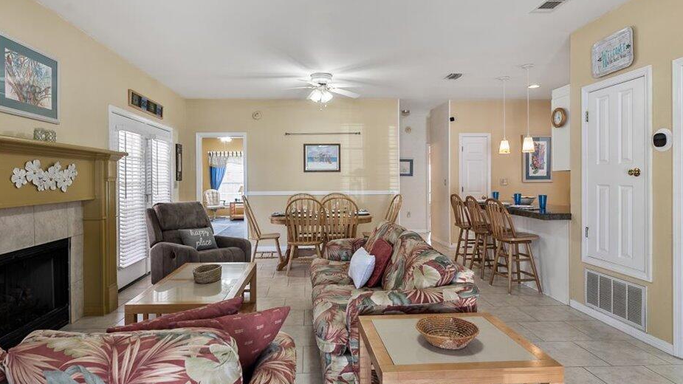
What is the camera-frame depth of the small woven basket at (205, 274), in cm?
311.7
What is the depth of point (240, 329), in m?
1.22
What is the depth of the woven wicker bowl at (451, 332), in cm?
167.4
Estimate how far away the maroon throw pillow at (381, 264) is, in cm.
304.8
